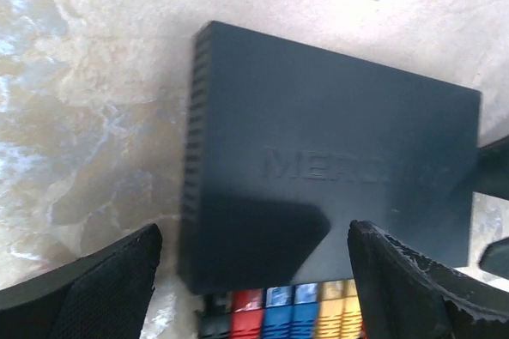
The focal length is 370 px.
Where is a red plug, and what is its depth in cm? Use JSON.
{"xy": [247, 300], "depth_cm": 15.2}
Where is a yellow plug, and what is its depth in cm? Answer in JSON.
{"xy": [350, 329], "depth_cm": 17.3}
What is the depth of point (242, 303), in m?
0.152
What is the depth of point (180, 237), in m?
0.152
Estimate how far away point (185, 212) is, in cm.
14.7
